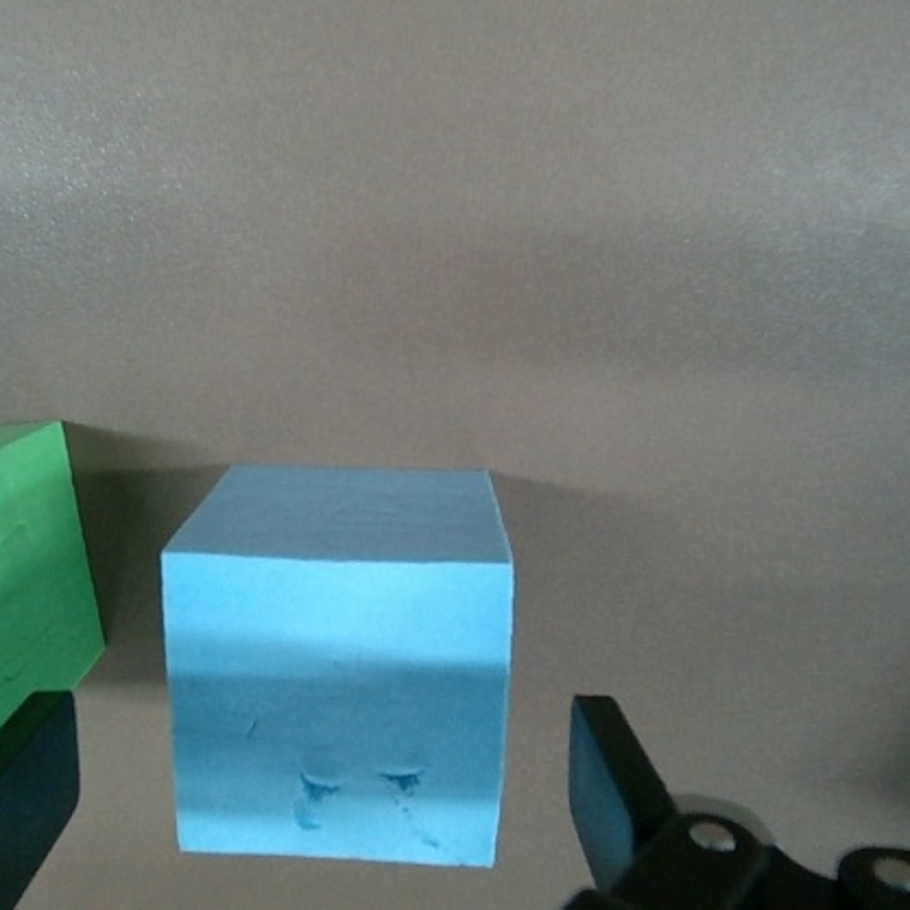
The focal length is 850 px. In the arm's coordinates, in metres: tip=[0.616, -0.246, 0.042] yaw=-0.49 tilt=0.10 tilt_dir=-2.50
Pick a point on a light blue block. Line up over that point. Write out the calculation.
Light blue block: at (337, 655)
Where the gripper would land: (322, 743)
Gap right in the image ≈ 0.004 m
Gap up in the image ≈ 0.025 m
Image right, in the arm's axes = (cos(yaw), sin(yaw)) = (cos(-0.49), sin(-0.49)) = (0.882, -0.471)
Image up, in the arm's axes = (-sin(yaw), cos(yaw)) = (0.471, 0.882)
Move = gap right · image right + gap up · image up = 0.004 · (0.882, -0.471) + 0.025 · (0.471, 0.882) = (0.015, 0.020) m
Target = tip + move = (0.616, -0.246) + (0.015, 0.020) = (0.631, -0.226) m
Length of the move = √(0.015² + 0.020²) = 0.025 m
Lined up before moving (within 0.02 m)? 0.025 ≥ 0.02, so no
